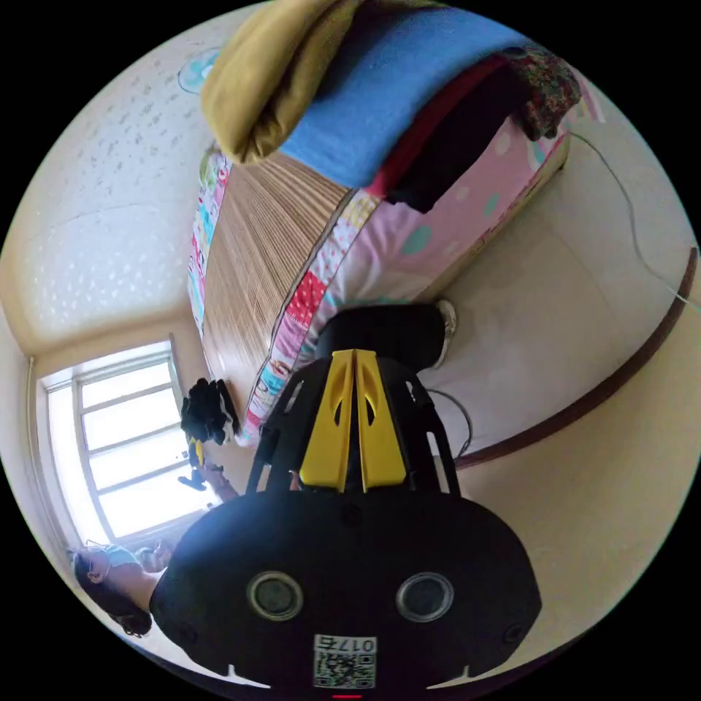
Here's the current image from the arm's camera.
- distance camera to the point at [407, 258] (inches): 14.4
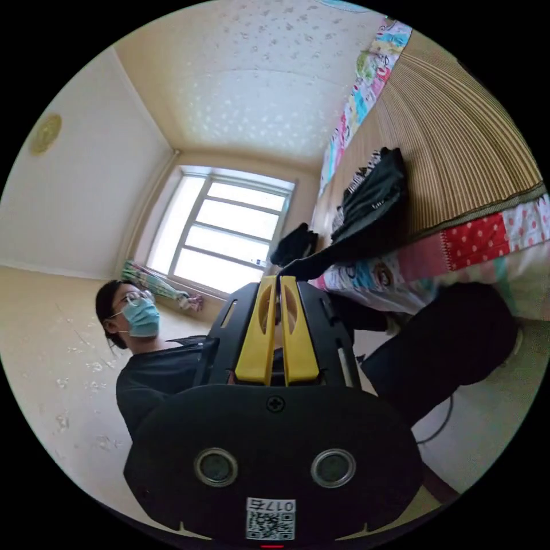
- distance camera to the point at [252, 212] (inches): 83.4
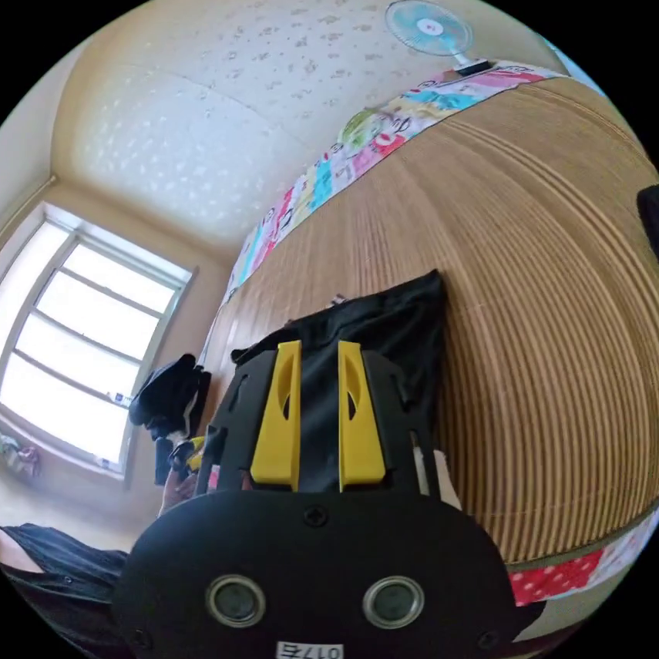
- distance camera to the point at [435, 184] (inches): 12.5
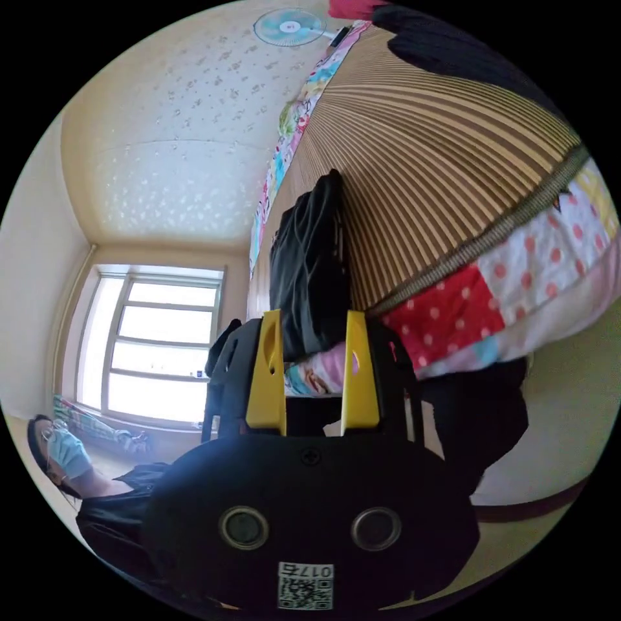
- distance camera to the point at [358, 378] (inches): 2.9
